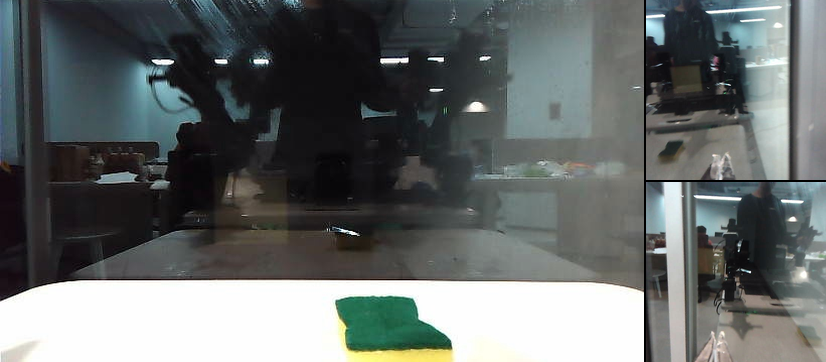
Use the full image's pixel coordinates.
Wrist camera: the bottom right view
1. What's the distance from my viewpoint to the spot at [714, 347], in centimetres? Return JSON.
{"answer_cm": 8.4}
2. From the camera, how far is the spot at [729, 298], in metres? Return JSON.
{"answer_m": 1.035}
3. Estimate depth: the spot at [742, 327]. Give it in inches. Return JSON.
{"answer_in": 31.6}
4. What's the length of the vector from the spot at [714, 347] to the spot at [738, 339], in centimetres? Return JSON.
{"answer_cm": 67.4}
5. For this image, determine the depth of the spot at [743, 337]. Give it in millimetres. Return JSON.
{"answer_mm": 723}
